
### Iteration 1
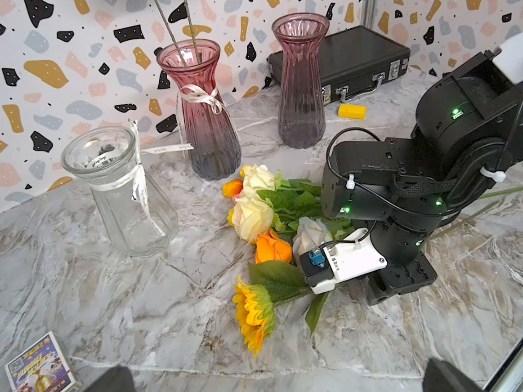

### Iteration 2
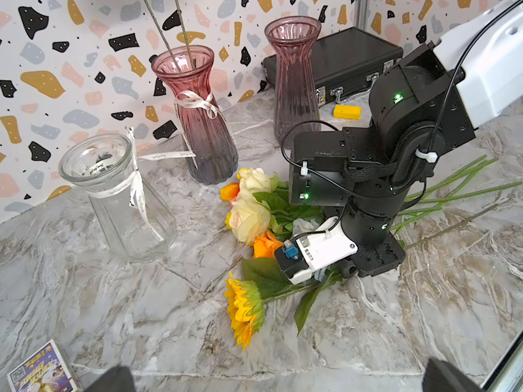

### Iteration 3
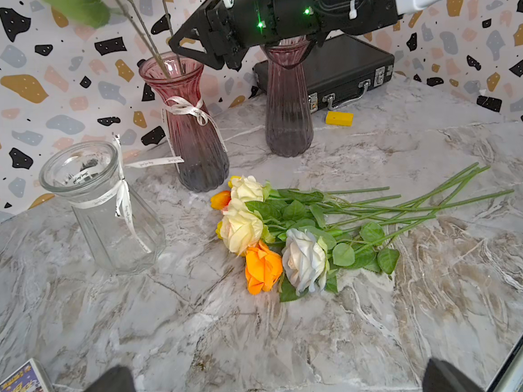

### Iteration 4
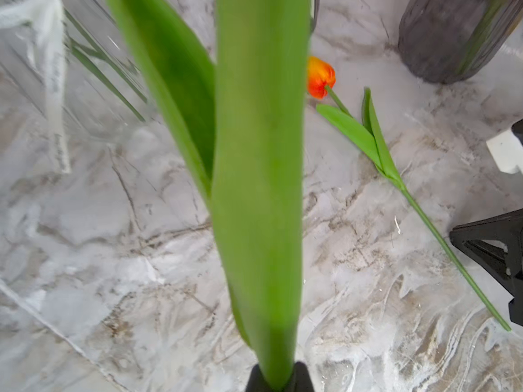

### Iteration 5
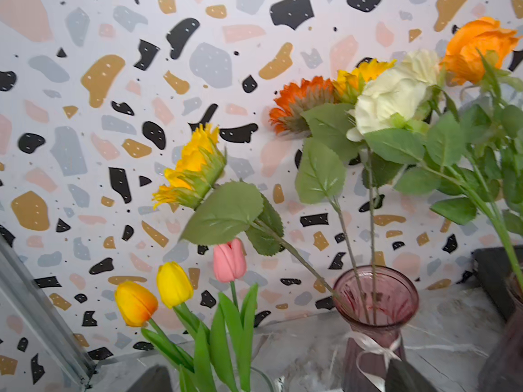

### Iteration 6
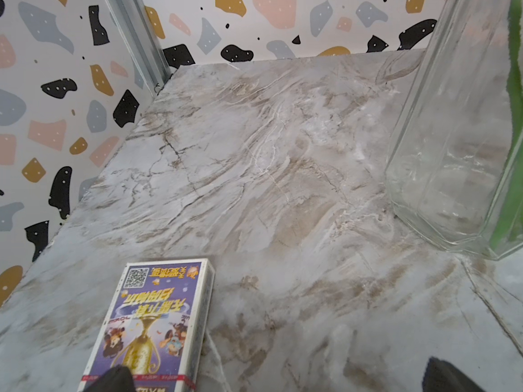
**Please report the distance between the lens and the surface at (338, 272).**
19.8 centimeters

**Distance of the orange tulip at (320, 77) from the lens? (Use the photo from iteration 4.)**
31.5 centimeters

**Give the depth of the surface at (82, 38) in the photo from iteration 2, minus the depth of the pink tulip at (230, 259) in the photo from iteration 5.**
25.7 centimeters

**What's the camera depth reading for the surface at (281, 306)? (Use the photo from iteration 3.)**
42.5 centimeters

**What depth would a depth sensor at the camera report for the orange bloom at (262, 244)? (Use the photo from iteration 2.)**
44.0 centimeters

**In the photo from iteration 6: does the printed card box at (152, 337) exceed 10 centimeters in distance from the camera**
yep

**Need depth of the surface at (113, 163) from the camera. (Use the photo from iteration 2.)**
43.0 centimeters

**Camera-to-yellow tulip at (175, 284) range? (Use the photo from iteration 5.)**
30.8 centimeters

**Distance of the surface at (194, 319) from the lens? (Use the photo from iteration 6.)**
17.9 centimeters

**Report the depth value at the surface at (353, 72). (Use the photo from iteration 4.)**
33.5 centimeters

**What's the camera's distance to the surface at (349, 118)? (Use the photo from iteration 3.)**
67.7 centimeters

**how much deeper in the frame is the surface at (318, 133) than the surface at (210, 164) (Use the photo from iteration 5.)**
9.9 centimeters

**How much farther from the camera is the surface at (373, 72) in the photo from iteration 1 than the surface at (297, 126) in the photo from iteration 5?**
32.5 centimeters

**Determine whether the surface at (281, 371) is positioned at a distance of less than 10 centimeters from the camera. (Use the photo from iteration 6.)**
nope

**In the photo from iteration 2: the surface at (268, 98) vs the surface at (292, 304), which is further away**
the surface at (268, 98)

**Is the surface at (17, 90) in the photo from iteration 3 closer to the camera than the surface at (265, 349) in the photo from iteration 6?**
nope

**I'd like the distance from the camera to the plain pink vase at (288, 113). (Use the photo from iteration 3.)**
57.0 centimeters

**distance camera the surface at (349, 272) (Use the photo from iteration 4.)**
29.1 centimeters

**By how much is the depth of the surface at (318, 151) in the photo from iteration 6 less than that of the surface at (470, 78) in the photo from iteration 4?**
5.0 centimeters

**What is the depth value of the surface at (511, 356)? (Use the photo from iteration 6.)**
14.8 centimeters

